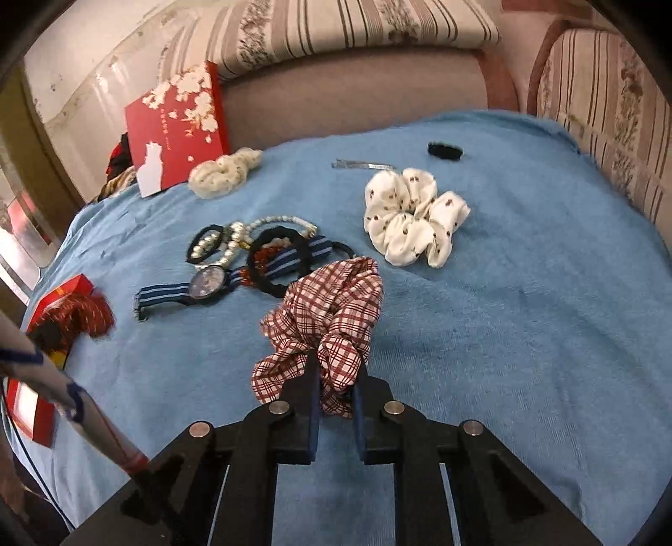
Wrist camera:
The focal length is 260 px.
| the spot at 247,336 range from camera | 7.1 in |
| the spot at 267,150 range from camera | 17.5 in |
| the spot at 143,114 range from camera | 13.1 in |
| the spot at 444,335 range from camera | 5.8 in |
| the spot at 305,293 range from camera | 5.1 in |
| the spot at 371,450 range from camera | 2.4 in |
